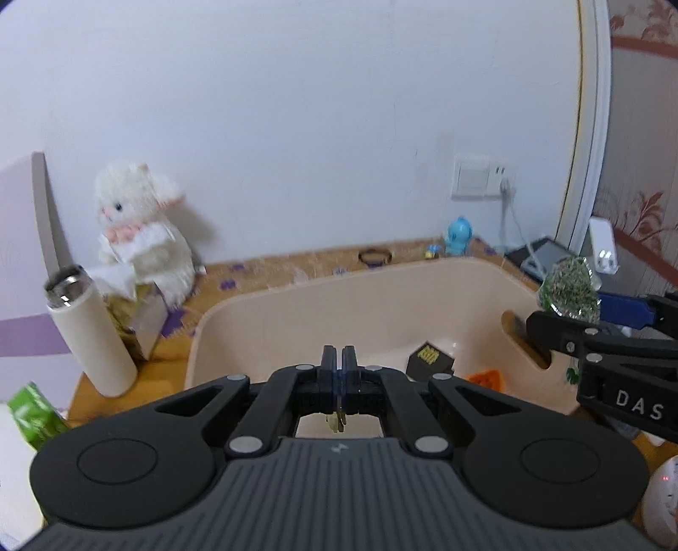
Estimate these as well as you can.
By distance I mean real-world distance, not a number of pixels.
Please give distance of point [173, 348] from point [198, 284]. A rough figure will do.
roughly 15 centimetres
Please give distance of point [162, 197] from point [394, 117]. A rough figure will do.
roughly 40 centimetres
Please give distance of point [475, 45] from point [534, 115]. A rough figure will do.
roughly 22 centimetres
